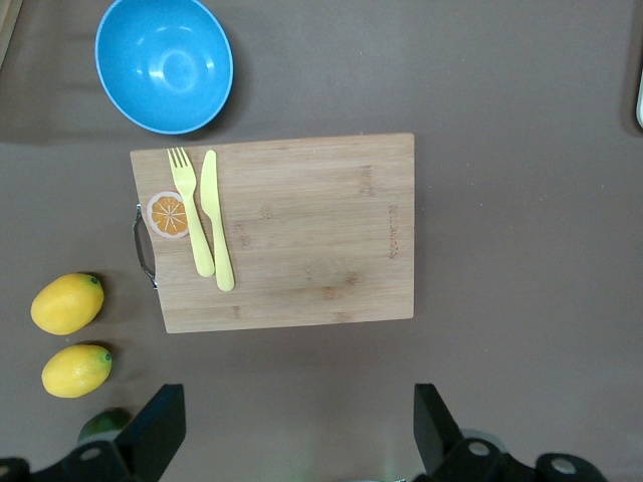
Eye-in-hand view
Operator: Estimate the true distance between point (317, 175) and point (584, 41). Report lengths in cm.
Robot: Close to 33.5 cm.
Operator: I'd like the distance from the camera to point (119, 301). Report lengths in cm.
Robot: 51.2 cm, roughly.
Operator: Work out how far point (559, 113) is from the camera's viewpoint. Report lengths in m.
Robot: It's 0.457 m away.
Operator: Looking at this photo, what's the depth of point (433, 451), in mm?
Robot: Close to 122 mm.
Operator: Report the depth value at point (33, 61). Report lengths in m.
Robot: About 0.428 m from the camera.
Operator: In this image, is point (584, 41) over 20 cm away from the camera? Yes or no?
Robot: Yes.
